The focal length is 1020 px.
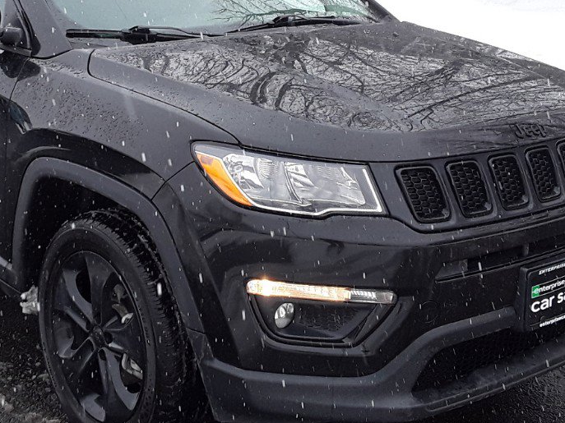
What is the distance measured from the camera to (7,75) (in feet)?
11.8

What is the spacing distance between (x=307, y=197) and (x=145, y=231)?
2.00 ft

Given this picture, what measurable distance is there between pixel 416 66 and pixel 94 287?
1.32m

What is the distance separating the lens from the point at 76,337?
11.6 ft

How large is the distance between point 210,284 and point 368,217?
0.49 metres

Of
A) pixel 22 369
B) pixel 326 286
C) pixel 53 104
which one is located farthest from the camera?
pixel 22 369

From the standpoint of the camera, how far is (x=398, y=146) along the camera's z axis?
9.47 ft

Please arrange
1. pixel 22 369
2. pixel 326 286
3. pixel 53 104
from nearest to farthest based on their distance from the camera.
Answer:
pixel 326 286 < pixel 53 104 < pixel 22 369

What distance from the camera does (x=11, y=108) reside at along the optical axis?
3544 mm

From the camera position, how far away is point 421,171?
290 cm

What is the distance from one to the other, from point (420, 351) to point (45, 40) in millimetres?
1679

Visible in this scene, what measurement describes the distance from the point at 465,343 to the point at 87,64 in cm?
150

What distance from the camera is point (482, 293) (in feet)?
9.69

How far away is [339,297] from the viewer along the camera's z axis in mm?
2835

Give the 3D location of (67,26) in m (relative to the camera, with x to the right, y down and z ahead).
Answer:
(-0.77, -0.66, 3.56)

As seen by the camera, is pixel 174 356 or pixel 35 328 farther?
pixel 35 328

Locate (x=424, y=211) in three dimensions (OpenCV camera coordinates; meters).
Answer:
(0.39, 0.00, 2.87)

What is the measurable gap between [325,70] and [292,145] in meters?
0.57

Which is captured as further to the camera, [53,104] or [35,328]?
[35,328]

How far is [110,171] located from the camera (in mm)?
3143

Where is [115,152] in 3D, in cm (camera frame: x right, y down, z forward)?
(-51, -18, 312)

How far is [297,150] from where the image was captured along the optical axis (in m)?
2.87
